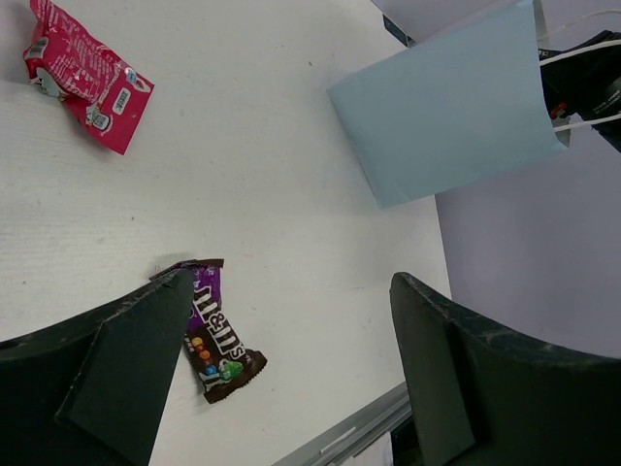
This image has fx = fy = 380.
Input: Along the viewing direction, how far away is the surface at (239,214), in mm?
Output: 397 millimetres
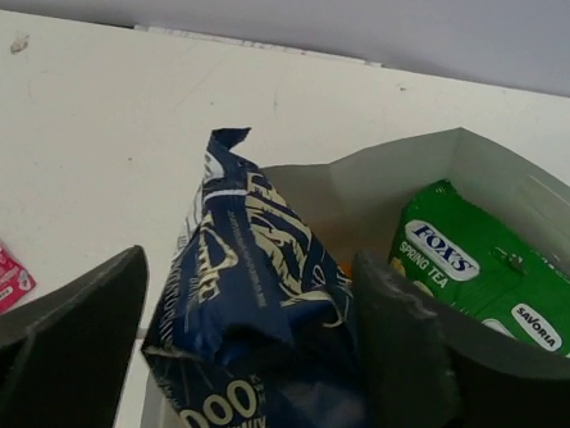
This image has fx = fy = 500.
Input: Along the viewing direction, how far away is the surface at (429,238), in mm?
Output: 251 millimetres
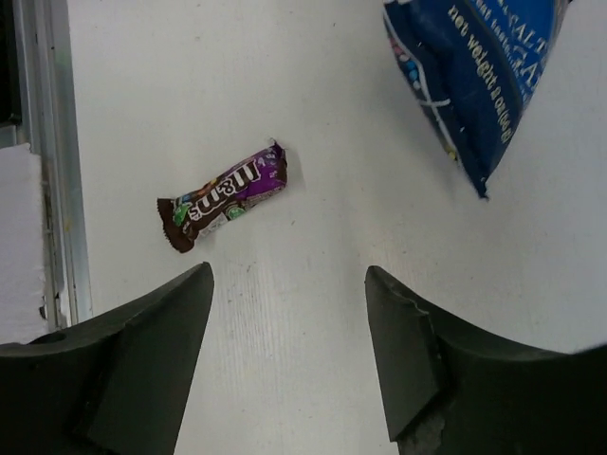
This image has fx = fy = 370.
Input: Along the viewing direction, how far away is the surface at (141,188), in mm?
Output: 352 millimetres
